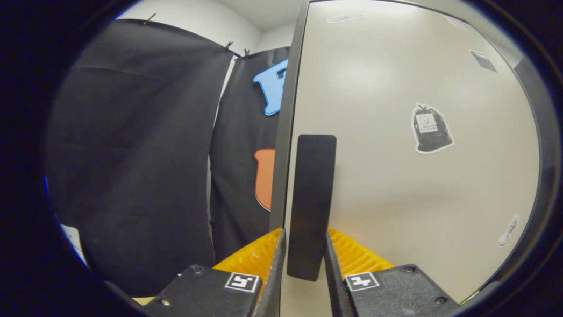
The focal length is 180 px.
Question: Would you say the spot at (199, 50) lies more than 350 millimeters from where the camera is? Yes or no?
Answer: yes

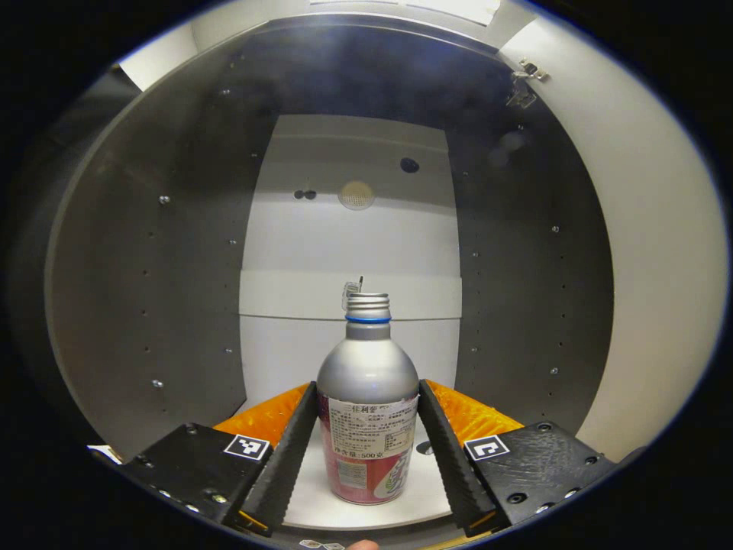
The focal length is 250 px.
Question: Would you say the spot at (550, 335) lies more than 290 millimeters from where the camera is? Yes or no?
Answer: no

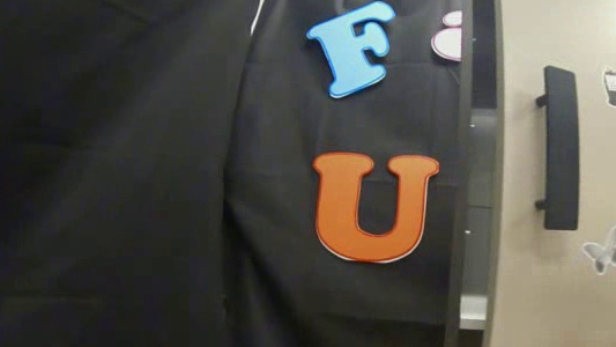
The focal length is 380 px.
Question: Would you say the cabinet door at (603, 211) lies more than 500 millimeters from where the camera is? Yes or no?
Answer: no

